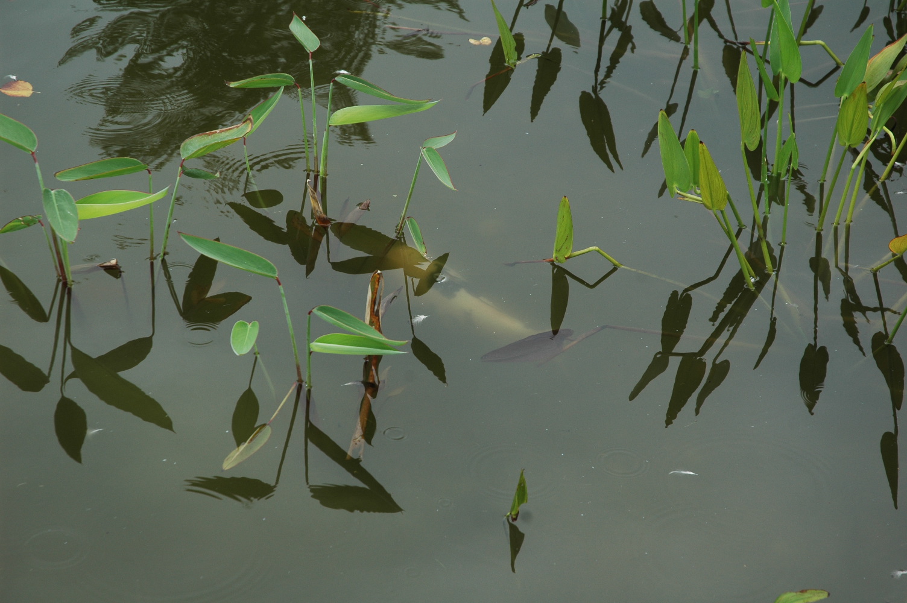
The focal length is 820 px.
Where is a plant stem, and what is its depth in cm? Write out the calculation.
Pixel: (290, 333)
Endpoints: (278, 278), (301, 382)
Apparent size = √((301 - 278)² + (382 - 278)²) = 107 px
Real size ≈ 14.0 cm
Depth = focal length · real size / apparent size = 820 · 14.0 / 107 = 107.3 cm
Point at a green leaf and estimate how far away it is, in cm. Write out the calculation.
Pixel: (374, 113)
Endpoints: (330, 119), (438, 102)
Apparent size = √((438 - 330)² + (119 - 102)²) = 109 px
Real size ≈ 17.2 cm
Depth = focal length · real size / apparent size = 820 · 17.2 / 109 = 129.4 cm
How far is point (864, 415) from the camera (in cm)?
112.4
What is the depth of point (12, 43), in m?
1.638
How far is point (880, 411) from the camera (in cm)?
112.7
